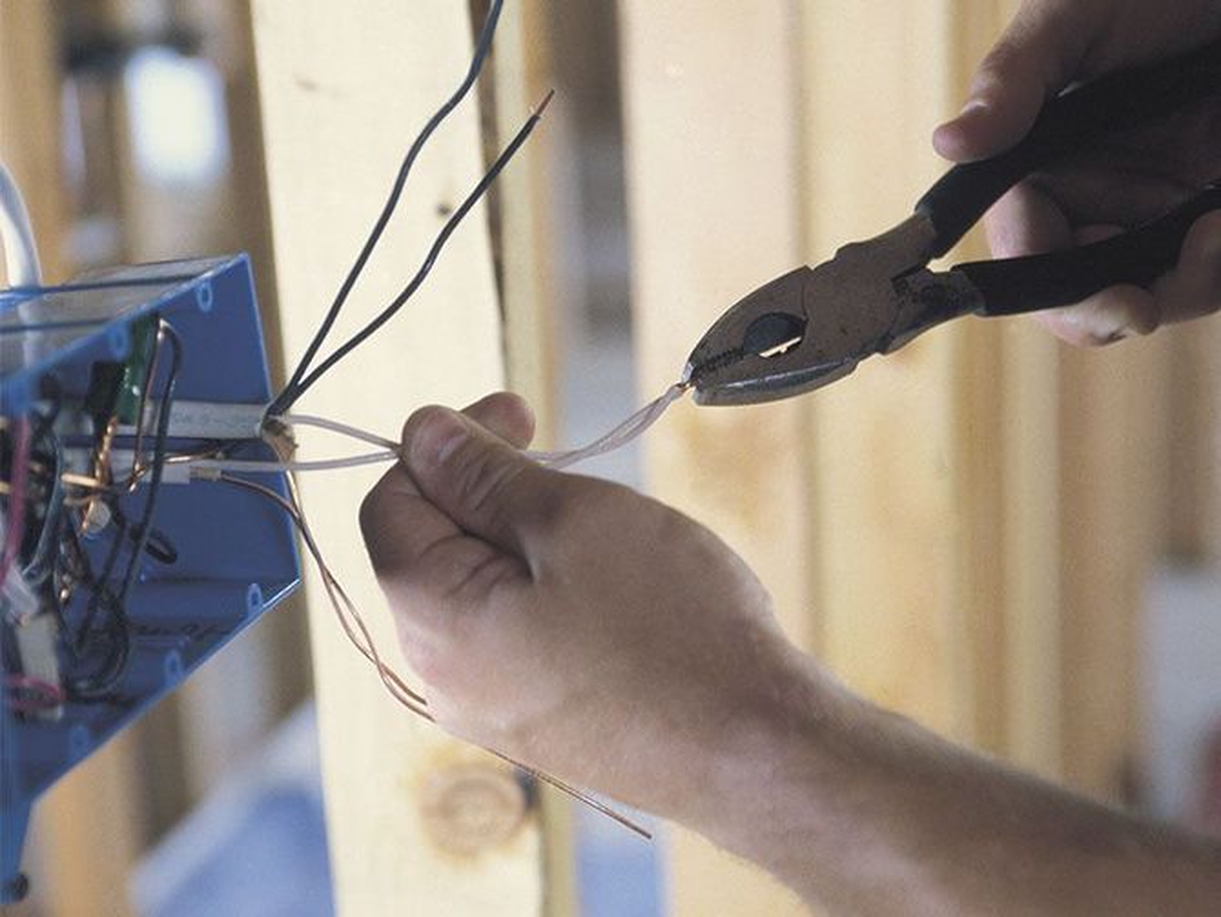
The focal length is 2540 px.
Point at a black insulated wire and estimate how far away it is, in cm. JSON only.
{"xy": [421, 268], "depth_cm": 76.8}
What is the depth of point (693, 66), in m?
0.986
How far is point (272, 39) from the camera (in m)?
0.919
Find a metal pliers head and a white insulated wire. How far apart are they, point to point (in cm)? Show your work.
Metal pliers head: at (822, 321), depth: about 79.0 cm
White insulated wire: at (394, 453), depth: about 74.5 cm
Gap across the image: about 13.6 cm
Depth gap = 79.0 - 74.5 = 4.5 cm
Total distance = sqrt(gap across the image^2 + depth gap^2) = sqrt(13.6^2 + 4.5^2) = 14.3 cm
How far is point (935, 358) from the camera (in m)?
1.035
